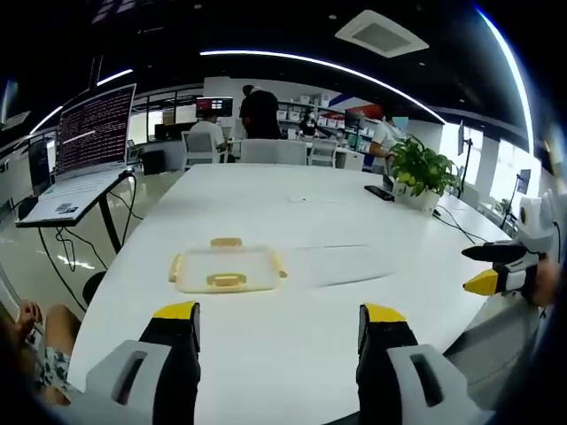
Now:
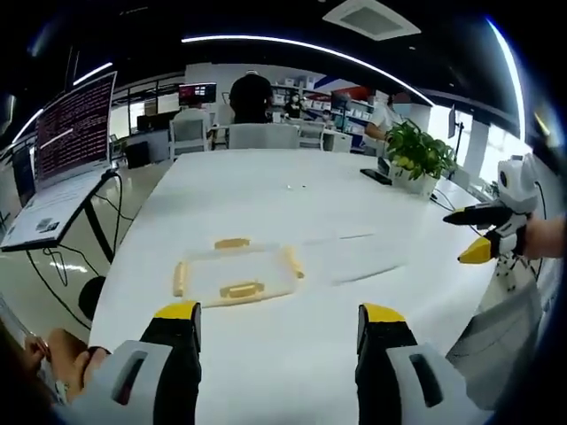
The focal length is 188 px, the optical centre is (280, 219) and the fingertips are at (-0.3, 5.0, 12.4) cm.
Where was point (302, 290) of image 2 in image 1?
[283, 288]
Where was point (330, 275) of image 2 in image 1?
[312, 278]
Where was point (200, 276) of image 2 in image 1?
[193, 267]
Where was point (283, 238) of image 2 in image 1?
[276, 243]
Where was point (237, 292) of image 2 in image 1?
[222, 281]
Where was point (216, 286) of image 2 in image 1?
[204, 275]
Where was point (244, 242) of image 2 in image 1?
[237, 242]
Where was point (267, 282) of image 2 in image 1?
[250, 277]
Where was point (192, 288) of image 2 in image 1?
[185, 276]
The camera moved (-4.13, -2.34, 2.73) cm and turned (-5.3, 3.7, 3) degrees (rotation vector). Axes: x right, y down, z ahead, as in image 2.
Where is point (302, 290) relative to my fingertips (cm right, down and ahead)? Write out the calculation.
Match in image 1: (283, 288)
Lens distortion: small
With the camera's turn undone = (283, 288) rotated by (5.3, -3.7, -3) degrees = (274, 269)
Parallax in x = 274 - 302 = -28 px
Pixels from centre = 274 - 280 = -6 px
Depth = (focal length * move right - pixels from centre * move ahead) / parallax = (188 * (-4.13) - (-6) * 2.73) / (-28) = (-776.44 - (-16.38)) / (-28) = -760.06 / (-28) = 27.1 cm
Right of the camera ~ 3.3 cm
Down from the camera ~ 10.9 cm
Offset = (right, down, depth) - fingertips = (3.3, 10.9, 27.1) - (-0.3, 5.0, 12.4) = (3.6, 5.9, 14.7) cm
Would the fingertips close on that exact spot? no
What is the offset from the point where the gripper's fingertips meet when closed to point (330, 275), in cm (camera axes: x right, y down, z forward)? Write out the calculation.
Match in image 1: (312, 278)
Lens distortion: small
With the camera's turn undone = (312, 278) rotated by (5.3, -3.7, -3) degrees = (302, 258)
Parallax in x = 302 - 330 = -28 px
Pixels from centre = 302 - 280 = 22 px
Depth = (focal length * move right - pixels from centre * move ahead) / parallax = (188 * (-4.13) - 22 * 2.73) / (-28) = (-776.44 - 60.06) / (-28) = -836.5 / (-28) = 29.9 cm
Right of the camera ~ 8.3 cm
Down from the camera ~ 9.5 cm
Offset = (right, down, depth) - fingertips = (8.3, 9.5, 29.9) - (-0.3, 5.0, 12.4) = (8.6, 4.5, 17.5) cm
Would the fingertips close on that exact spot? no
